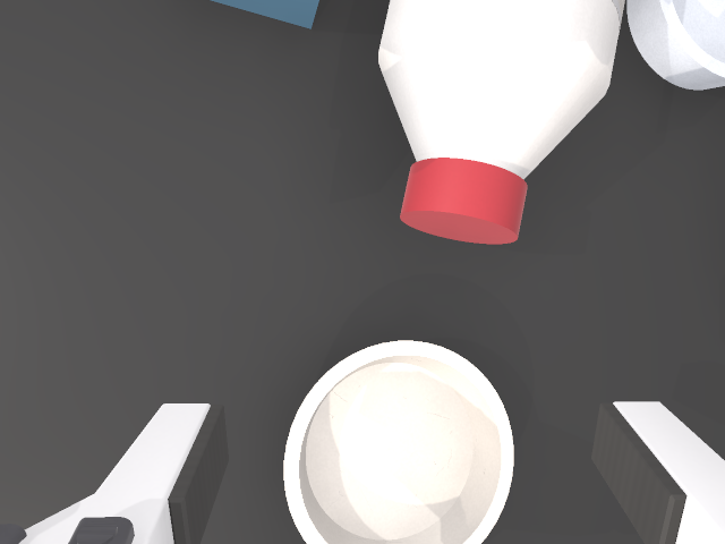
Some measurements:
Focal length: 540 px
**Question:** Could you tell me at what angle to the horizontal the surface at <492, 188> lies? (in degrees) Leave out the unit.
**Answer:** 2

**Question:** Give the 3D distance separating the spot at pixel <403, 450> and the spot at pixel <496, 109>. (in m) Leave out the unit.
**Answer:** 0.097

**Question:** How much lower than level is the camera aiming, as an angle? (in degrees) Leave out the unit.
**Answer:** 76

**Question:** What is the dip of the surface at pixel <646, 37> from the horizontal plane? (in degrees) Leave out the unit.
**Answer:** 77

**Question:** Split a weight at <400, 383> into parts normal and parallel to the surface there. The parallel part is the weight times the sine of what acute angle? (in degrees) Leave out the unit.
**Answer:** 0

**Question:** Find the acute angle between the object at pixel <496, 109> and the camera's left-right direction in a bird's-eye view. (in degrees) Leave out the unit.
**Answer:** 77

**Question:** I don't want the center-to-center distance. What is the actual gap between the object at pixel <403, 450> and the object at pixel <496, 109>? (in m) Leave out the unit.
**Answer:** 0.030

